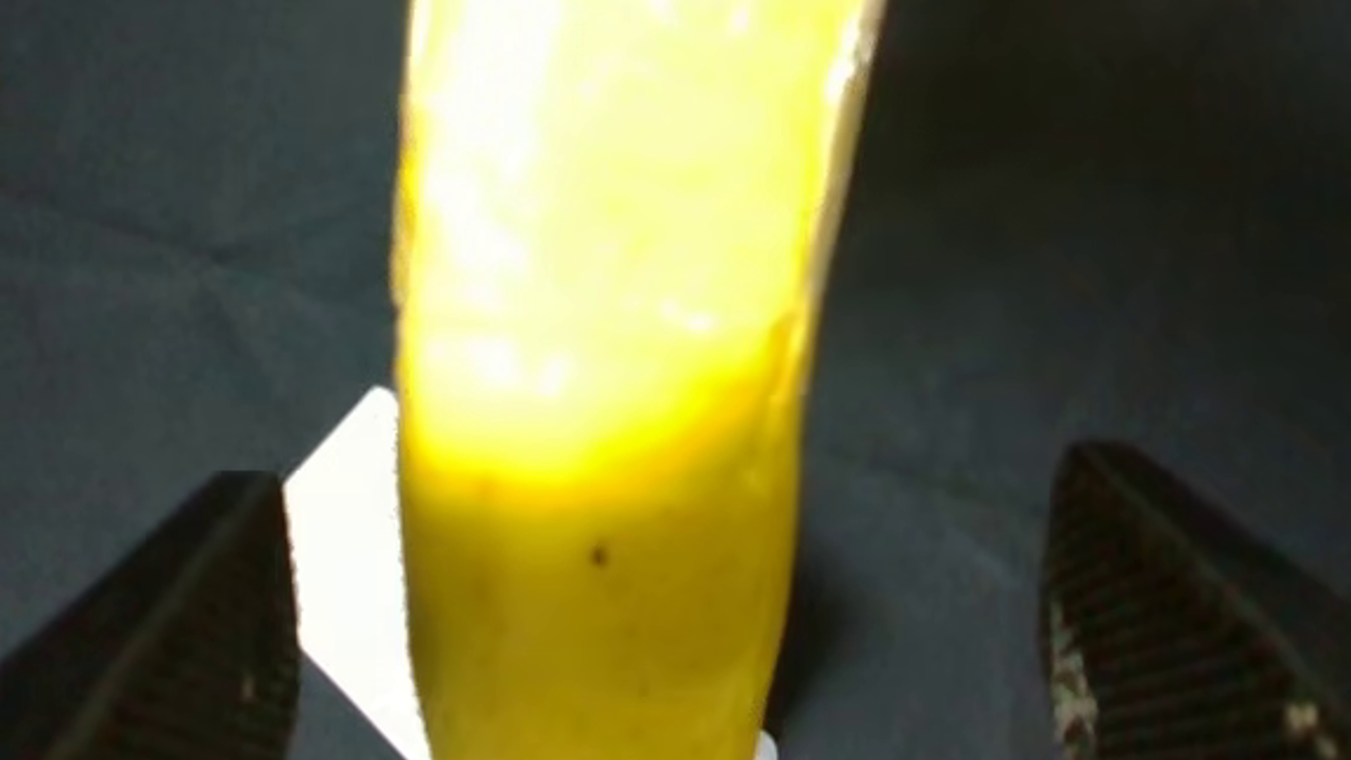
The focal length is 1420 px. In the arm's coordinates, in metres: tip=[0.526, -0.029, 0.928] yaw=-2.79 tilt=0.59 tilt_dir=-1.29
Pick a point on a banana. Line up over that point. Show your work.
Banana: pixel (622, 234)
Going straight down, the gripper lands at: (650, 563)
Gap right in the image ≈ -0.004 m
Gap up in the image ≈ 0.023 m
Image right, in the arm's axes = (cos(yaw), sin(yaw)) = (cos(-2.79), sin(-2.79)) = (-0.939, -0.344)
Image up, in the arm's axes = (-sin(yaw), cos(yaw)) = (0.344, -0.939)
Move = gap right × image right + gap up × image up = -0.004 × (-0.939, -0.344) + 0.023 × (0.344, -0.939) = (0.012, -0.020) m
Goal = tip + move = (0.526, -0.029) + (0.012, -0.020) = (0.538, -0.049) m
Distance to move = √(0.012² + (-0.020)²) = 0.023 m
Lined up before moving (within 0.02 m)? 0.023 ≥ 0.02, so no
